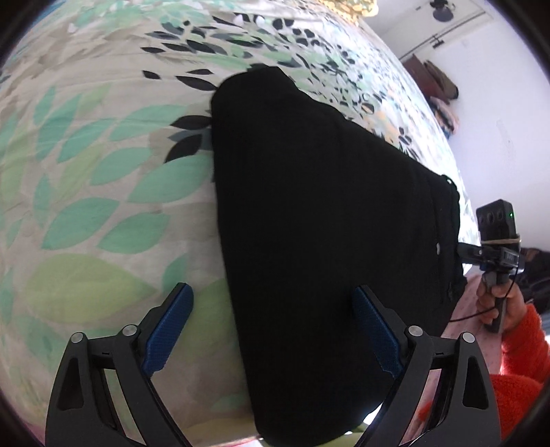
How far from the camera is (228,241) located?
121 millimetres

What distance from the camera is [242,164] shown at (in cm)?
12.2

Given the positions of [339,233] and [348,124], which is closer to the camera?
[339,233]

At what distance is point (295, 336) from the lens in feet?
0.35

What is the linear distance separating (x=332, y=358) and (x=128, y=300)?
0.12 meters

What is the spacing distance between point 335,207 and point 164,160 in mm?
113

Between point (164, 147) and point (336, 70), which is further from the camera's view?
point (336, 70)

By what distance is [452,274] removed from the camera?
0.18 meters

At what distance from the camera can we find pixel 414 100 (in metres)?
0.53

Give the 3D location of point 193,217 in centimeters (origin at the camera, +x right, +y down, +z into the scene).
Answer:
(-4.8, -0.6, 12.3)

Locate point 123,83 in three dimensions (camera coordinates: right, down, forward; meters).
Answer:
(-0.128, -0.124, 0.117)

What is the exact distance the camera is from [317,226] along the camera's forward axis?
0.12 meters

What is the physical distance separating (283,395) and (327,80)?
0.38 meters

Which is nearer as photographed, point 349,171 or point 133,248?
point 133,248

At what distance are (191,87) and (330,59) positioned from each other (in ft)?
1.01

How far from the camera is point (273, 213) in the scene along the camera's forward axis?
11.6 centimetres

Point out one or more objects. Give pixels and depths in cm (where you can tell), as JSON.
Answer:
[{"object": "black pants", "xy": [326, 224], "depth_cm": 12.0}, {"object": "leafy bed cover", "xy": [85, 206]}, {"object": "orange sleeve", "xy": [522, 351]}]

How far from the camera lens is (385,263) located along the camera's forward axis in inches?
5.36
